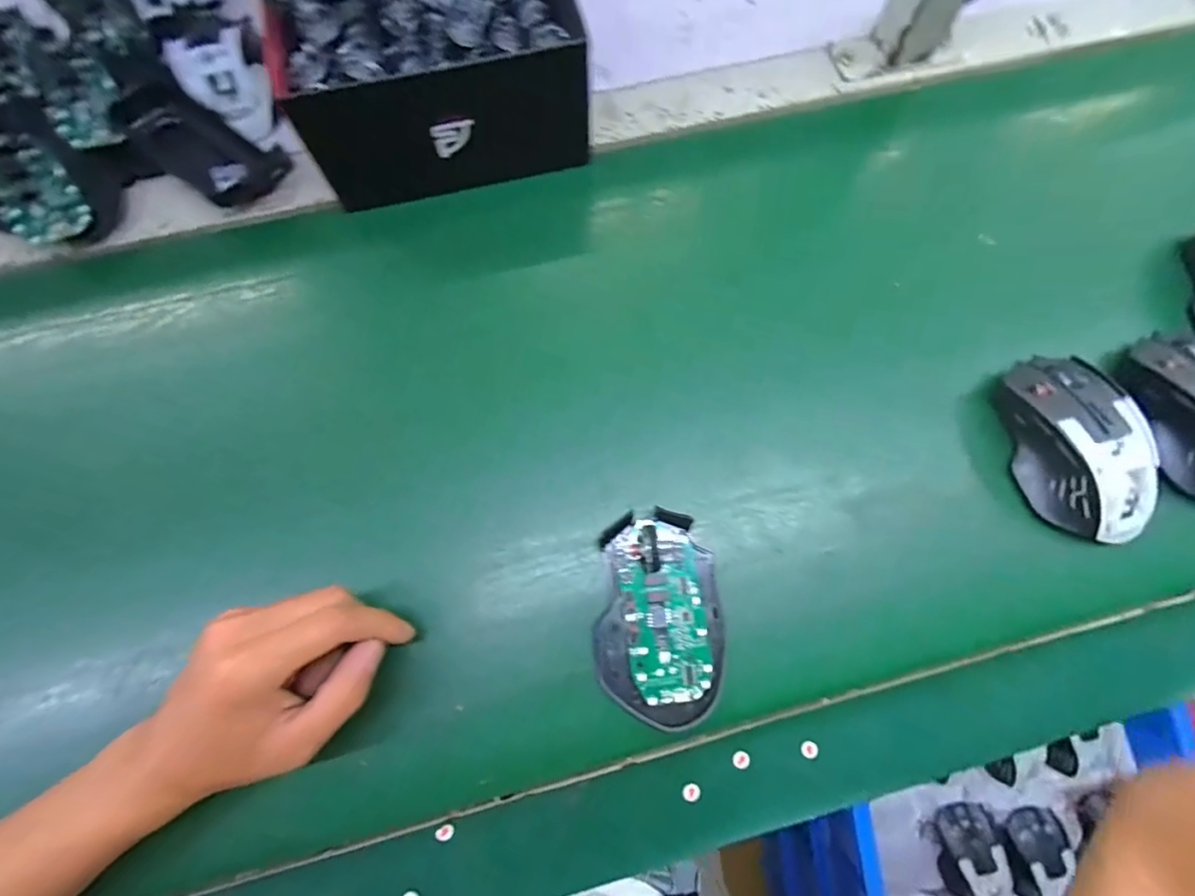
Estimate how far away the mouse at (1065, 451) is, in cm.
32.2
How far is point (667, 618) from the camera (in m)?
0.293
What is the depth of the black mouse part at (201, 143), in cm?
38.5
